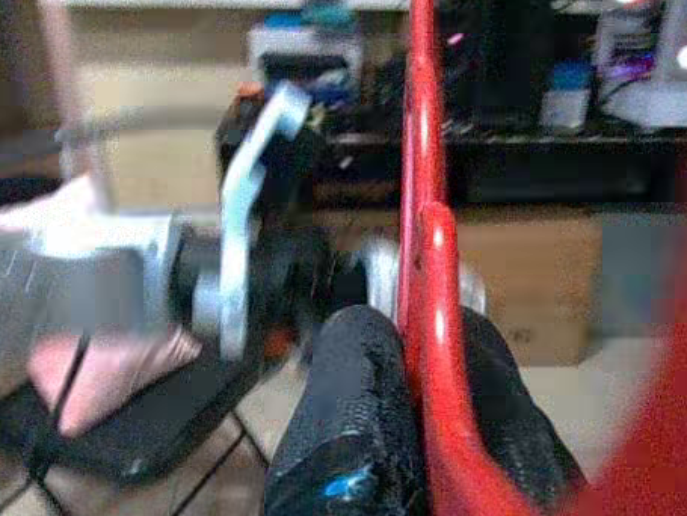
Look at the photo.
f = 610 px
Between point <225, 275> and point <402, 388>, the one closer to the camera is point <402, 388>.
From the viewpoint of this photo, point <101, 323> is 11.9 inches away.
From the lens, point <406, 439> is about 2.5 inches away.
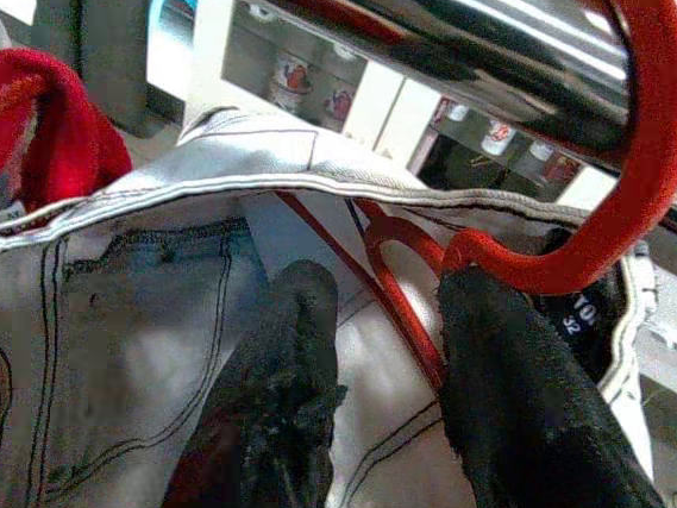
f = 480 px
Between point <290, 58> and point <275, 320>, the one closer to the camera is point <275, 320>.
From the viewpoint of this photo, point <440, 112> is 30.5 inches away.
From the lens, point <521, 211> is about 3.6 inches away.
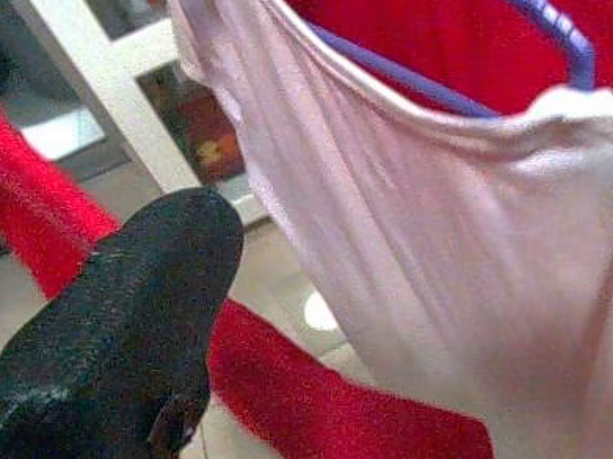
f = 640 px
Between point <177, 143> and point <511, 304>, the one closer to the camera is point <511, 304>.
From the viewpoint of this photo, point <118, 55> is 37.1 inches away.
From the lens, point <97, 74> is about 37.3 inches away.
